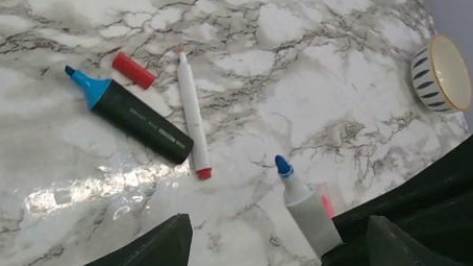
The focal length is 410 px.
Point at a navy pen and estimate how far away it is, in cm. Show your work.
Position in the image: (111, 101)
Endpoints: (66, 72), (189, 151)
Span in the image = √((189 − 66)² + (151 − 72)²) = 146 px
True span ≈ 9.7 cm
Depth = focal length × true span / span in the image = 410 × 9.7 / 146 = 27.2 cm
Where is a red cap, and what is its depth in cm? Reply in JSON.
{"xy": [125, 65], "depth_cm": 29.6}
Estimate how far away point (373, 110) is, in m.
0.516
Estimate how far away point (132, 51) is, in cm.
31.1
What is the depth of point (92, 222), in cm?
26.5
